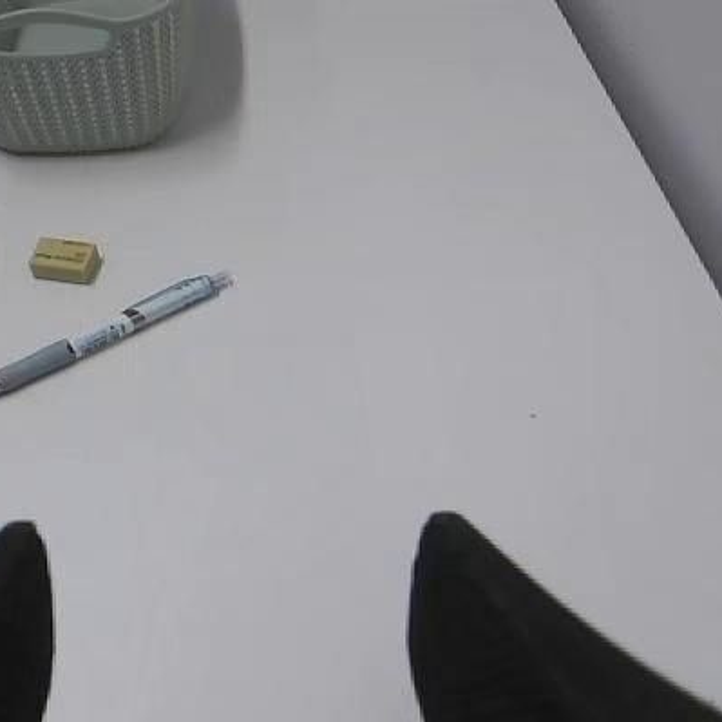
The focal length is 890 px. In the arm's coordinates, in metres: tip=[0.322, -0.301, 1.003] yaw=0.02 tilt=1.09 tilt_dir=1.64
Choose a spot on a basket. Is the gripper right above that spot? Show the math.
Basket: at (49, 75)
Going straight down, the gripper lands: below the image
Offset right in the image: about -0.106 m
Offset up in the image: about 0.381 m
Image right, in the arm's axes = (cos(yaw), sin(yaw)) = (cos(0.02), sin(0.02)) = (1.000, 0.020)
Image up, in the arm's axes = (-sin(yaw), cos(yaw)) = (-0.020, 1.000)
Move = offset right * image right + offset up * image up = -0.106 * (1.000, 0.020) + 0.381 * (-0.020, 1.000) = (-0.114, 0.379) m
Target = tip + move = (0.322, -0.301) + (-0.114, 0.379) = (0.208, 0.078) m
Length of the move = sqrt((-0.114)^2 + 0.379^2) = 0.396 m
Lined up (within 0.02 m)? 0.396 >= 0.02, so no
